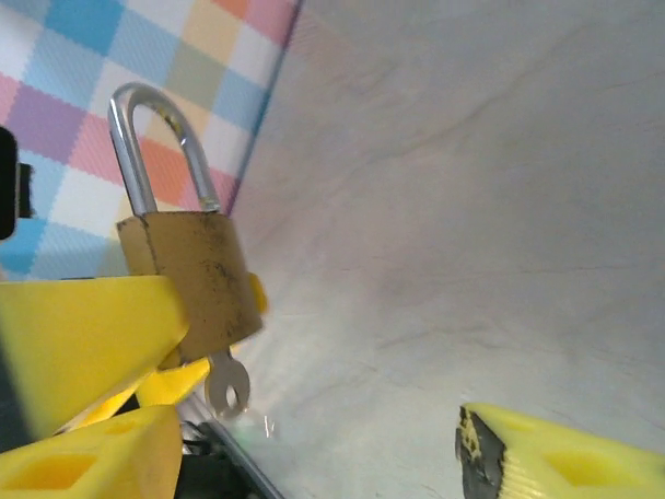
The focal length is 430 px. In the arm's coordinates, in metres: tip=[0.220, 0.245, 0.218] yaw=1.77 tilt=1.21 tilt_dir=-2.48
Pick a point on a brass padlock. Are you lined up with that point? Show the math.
Brass padlock: pixel (189, 246)
Spot straight below the gripper: (649, 472)
Error right in the image ≈ -0.020 m
Error up in the image ≈ 0.046 m
Image right, in the arm's axes = (cos(yaw), sin(yaw)) = (cos(1.77), sin(1.77)) = (-0.198, 0.980)
Image up, in the arm's axes = (-sin(yaw), cos(yaw)) = (-0.980, -0.198)
Move = error right × image right + error up × image up = -0.020 × (-0.198, 0.980) + 0.046 × (-0.980, -0.198) = (-0.041, -0.029) m
Target = tip + move = (0.220, 0.245) + (-0.041, -0.029) = (0.179, 0.216) m
Length of the move = √((-0.041)² + (-0.029)²) = 0.050 m
Lined up (within 0.02 m)? 0.050 ≥ 0.02, so no
